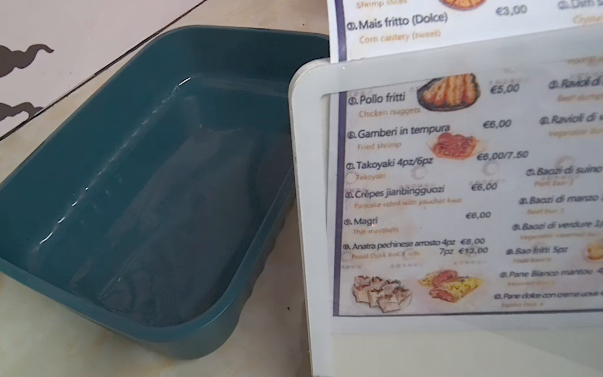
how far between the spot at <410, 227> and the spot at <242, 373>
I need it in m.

0.174 m

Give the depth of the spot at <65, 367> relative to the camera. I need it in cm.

27.7 cm

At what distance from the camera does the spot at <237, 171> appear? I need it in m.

0.411 m

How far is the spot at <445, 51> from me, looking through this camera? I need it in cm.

14.2 cm

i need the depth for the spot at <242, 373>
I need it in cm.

28.1 cm

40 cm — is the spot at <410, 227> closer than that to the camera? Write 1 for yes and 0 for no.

1

